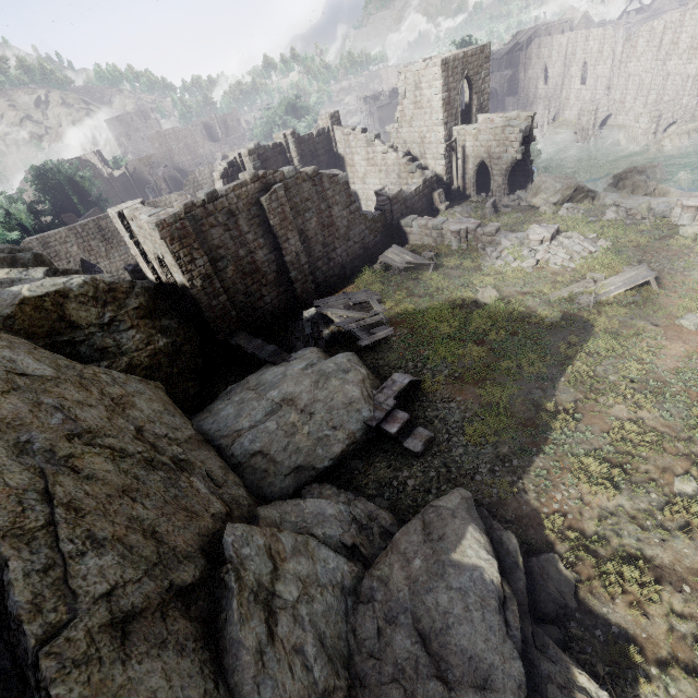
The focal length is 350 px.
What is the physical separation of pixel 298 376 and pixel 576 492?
8847 mm

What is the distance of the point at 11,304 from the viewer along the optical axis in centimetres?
1086

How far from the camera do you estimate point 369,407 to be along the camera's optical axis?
11562 millimetres

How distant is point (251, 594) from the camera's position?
5.98 m

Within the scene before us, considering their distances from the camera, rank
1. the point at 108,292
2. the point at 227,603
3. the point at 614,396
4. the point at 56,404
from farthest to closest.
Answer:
the point at 108,292, the point at 614,396, the point at 56,404, the point at 227,603

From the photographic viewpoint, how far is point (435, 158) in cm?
2972

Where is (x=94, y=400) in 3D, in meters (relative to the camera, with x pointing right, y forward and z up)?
(-6.56, 8.98, -1.33)

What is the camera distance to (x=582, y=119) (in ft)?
144

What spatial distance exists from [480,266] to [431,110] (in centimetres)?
1670

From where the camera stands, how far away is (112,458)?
24.1 feet

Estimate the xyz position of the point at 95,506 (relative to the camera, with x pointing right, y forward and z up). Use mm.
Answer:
(-4365, 6008, -2713)

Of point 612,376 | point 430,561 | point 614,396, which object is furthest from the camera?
point 612,376

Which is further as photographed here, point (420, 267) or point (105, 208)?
point (105, 208)

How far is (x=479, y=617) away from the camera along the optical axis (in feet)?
20.0

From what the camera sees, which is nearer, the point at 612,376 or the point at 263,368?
the point at 612,376

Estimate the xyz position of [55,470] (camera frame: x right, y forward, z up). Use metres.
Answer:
(-5.28, 6.27, -2.19)

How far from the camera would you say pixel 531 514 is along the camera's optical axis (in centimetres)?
860

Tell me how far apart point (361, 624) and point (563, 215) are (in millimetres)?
23857

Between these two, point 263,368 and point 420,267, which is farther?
point 420,267

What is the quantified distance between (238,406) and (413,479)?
652 centimetres

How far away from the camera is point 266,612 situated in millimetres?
5879

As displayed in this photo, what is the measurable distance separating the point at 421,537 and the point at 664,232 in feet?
64.1

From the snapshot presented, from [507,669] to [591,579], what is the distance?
3.18m
